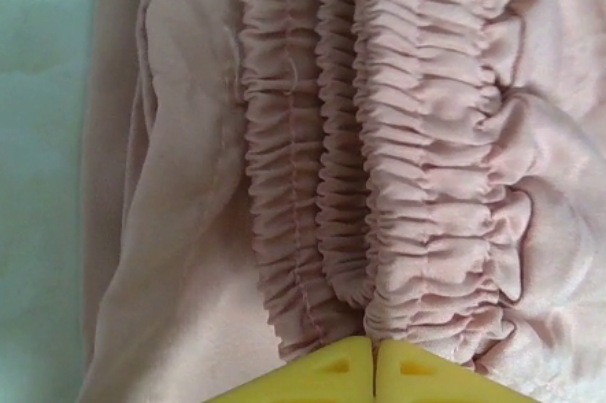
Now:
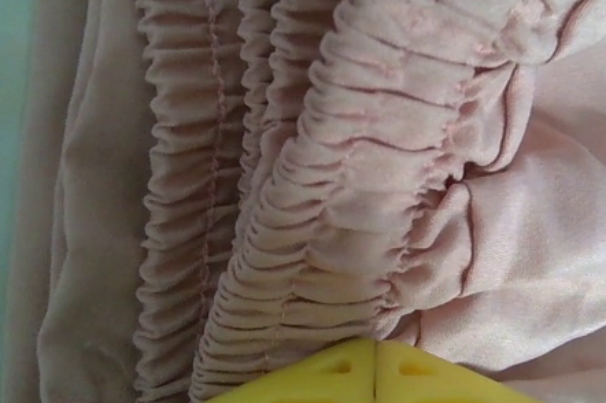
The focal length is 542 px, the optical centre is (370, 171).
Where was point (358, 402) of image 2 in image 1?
on the gripper
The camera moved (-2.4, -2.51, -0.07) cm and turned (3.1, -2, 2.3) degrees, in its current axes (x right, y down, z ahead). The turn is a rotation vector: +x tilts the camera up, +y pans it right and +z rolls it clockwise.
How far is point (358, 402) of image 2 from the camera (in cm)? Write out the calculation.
In image 1: it moves with the camera, so can't triangulate
Estimated depth ≈ 7.0 cm
